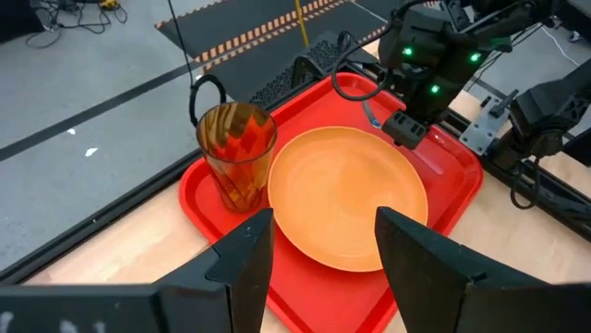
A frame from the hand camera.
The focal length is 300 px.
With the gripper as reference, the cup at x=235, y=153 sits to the left.
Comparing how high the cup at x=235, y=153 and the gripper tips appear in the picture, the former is higher.
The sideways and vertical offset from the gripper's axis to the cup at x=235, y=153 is 94 mm left and 60 mm down.
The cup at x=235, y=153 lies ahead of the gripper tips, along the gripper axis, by 284 mm.
